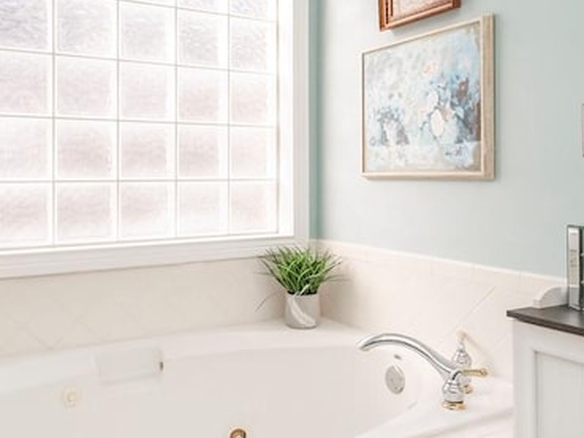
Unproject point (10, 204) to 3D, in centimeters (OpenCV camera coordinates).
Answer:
(-103, -5, 219)

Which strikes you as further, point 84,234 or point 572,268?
point 84,234

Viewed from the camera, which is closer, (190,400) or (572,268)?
(572,268)

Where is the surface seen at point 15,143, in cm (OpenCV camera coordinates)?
(-101, -28, 220)

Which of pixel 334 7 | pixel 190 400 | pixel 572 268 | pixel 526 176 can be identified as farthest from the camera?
pixel 334 7

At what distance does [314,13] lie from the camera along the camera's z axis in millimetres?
2679

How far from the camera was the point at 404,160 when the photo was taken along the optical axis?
2210 millimetres

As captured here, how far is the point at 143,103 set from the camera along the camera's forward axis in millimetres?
2447

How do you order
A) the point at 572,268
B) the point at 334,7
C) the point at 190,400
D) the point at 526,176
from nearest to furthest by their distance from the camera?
the point at 572,268
the point at 526,176
the point at 190,400
the point at 334,7

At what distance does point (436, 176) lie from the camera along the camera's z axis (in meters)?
2.07

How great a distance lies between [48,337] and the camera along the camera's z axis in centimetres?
216

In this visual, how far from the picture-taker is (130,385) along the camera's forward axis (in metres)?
2.10

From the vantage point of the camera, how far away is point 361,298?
2.46m

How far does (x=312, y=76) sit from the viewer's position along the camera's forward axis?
8.81 ft

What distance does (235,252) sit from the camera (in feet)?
8.31

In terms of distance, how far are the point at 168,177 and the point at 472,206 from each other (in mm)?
1225

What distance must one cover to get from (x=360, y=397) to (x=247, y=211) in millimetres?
968

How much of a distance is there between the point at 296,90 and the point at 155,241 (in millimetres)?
888

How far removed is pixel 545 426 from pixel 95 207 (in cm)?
173

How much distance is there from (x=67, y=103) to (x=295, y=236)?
1.08 metres

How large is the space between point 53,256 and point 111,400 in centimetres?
55

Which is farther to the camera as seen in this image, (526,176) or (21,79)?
(21,79)

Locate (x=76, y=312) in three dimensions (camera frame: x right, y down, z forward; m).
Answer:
(-0.79, 0.34, 2.21)
